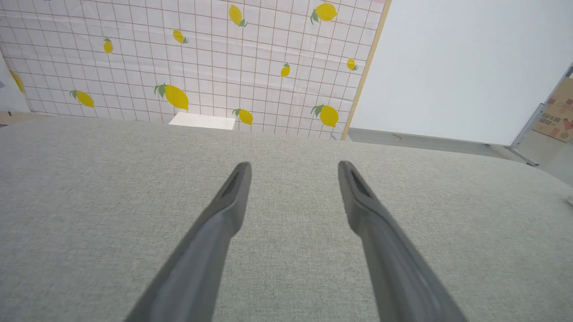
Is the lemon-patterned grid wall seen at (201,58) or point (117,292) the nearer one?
point (117,292)

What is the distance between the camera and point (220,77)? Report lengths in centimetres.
78.1 centimetres

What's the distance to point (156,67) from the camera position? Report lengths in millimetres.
747 millimetres

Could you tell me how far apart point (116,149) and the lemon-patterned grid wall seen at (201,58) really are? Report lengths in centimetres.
56.9 centimetres

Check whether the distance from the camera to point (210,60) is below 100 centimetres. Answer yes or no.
yes

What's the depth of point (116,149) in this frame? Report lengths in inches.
10.8 inches

